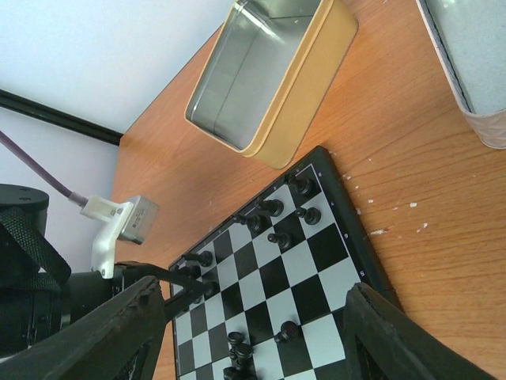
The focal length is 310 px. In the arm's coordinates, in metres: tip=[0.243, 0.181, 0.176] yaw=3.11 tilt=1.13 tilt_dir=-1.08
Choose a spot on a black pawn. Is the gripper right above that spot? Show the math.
Black pawn: at (311, 215)
Spot straight below the gripper: (445, 309)
Error right in the picture ~ -0.081 m
Error up in the picture ~ 0.078 m
Picture right, in the arm's axes = (cos(yaw), sin(yaw)) = (cos(3.11), sin(3.11)) = (-1.000, 0.032)
Picture up, in the arm's axes = (-sin(yaw), cos(yaw)) = (-0.032, -1.000)
Move = error right * picture right + error up * picture up = -0.081 * (-1.000, 0.032) + 0.078 * (-0.032, -1.000) = (0.079, -0.081) m
Goal = tip + move = (0.243, 0.181) + (0.079, -0.081) = (0.322, 0.100) m
Length of the move = sqrt(0.079**2 + (-0.081)**2) = 0.113 m
Lined up (within 0.02 m)? 0.113 >= 0.02, so no
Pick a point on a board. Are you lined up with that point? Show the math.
Board: at (273, 285)
Spot straight below the gripper: (445, 309)
Error right in the picture ~ -0.136 m
Error up in the picture ~ 0.026 m
Picture right, in the arm's axes = (cos(yaw), sin(yaw)) = (cos(3.11), sin(3.11)) = (-1.000, 0.032)
Picture up, in the arm's axes = (-sin(yaw), cos(yaw)) = (-0.032, -1.000)
Move = error right * picture right + error up * picture up = -0.136 * (-1.000, 0.032) + 0.026 * (-0.032, -1.000) = (0.135, -0.030) m
Goal = tip + move = (0.243, 0.181) + (0.135, -0.030) = (0.378, 0.151) m
Length of the move = sqrt(0.135**2 + (-0.030)**2) = 0.138 m
Lined up (within 0.02 m)? 0.138 >= 0.02, so no
